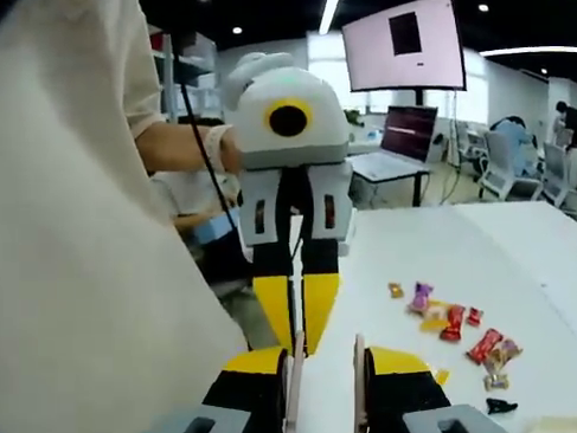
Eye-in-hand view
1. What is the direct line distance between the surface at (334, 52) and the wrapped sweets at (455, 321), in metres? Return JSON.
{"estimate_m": 4.752}
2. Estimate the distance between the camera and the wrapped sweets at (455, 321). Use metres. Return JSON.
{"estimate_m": 0.330}
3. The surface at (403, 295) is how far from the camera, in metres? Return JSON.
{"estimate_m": 0.432}
